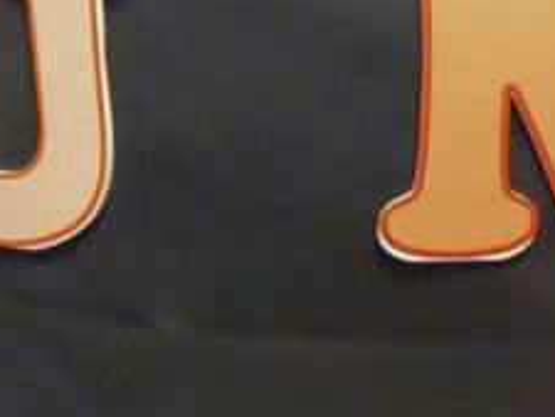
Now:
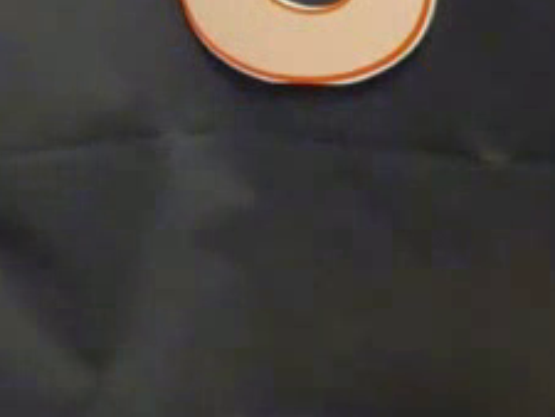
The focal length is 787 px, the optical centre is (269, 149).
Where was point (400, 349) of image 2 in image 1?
out of view
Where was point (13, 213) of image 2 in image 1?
out of view
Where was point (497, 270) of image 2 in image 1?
out of view
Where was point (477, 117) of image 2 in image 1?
[147, 287]
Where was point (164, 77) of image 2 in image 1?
out of view
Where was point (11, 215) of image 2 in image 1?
out of view
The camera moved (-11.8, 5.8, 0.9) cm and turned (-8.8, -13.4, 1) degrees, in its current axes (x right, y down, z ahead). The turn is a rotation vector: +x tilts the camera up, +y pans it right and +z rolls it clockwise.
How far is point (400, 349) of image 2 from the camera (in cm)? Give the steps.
Same point in image 1: out of view, so can't triangulate
Estimated depth ≈ 68.7 cm
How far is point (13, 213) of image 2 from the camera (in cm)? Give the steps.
Same point in image 1: out of view, so can't triangulate
Estimated depth ≈ 76.5 cm
